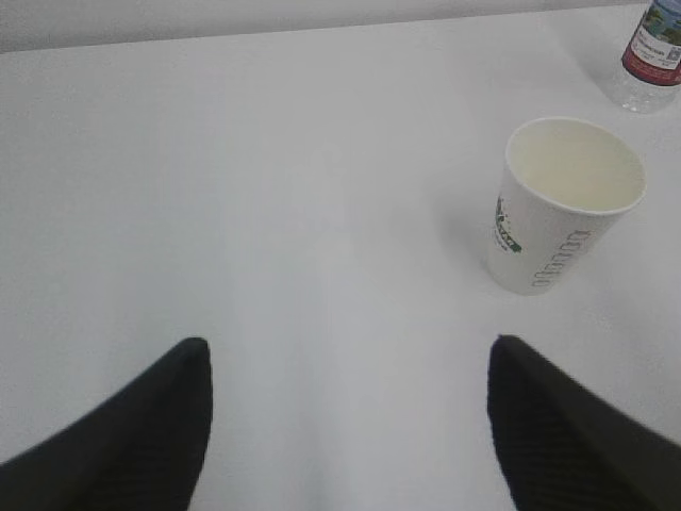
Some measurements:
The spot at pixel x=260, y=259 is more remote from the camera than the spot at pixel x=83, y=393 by 68 millimeters.
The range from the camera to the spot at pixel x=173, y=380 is 94 millimeters.
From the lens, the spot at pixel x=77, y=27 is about 608 millimeters away.
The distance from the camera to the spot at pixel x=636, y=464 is 70 millimeters.
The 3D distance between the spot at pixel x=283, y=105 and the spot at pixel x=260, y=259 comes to 194 millimeters.
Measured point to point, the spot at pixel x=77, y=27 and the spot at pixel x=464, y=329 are 548 millimeters apart.
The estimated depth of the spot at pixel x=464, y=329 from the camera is 386 millimeters.
